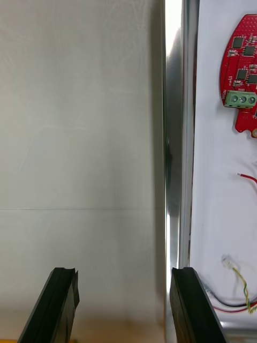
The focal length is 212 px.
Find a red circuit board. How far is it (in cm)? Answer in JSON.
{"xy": [246, 76], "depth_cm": 14.0}
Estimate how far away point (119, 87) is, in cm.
14.7
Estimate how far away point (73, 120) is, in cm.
15.8
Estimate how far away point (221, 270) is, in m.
0.200
